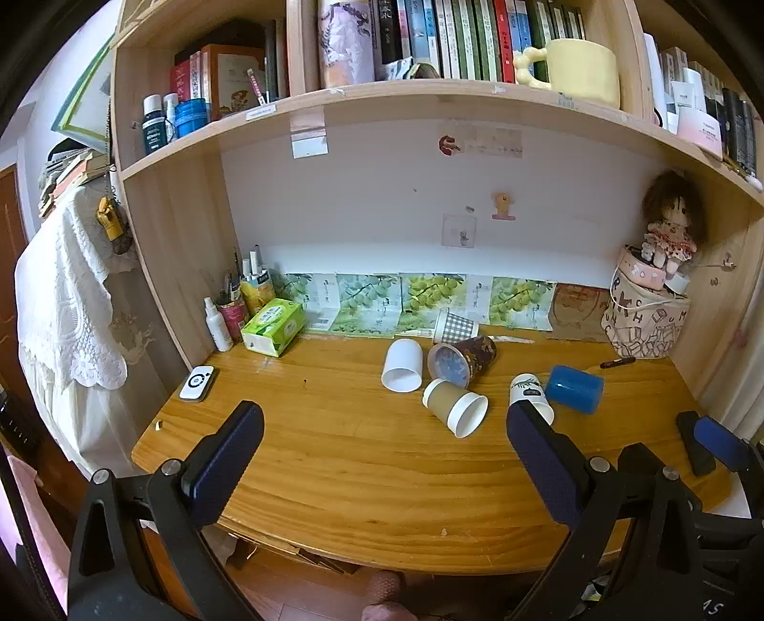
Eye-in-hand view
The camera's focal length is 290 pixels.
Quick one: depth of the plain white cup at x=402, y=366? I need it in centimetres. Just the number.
47.9
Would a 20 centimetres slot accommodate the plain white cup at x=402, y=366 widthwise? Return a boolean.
true
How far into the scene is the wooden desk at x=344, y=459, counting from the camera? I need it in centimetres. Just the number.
39.6
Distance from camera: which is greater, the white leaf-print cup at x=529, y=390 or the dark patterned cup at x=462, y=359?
dark patterned cup
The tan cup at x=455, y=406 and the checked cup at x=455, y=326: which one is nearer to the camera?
tan cup
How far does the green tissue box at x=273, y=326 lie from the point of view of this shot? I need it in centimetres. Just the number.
58.9
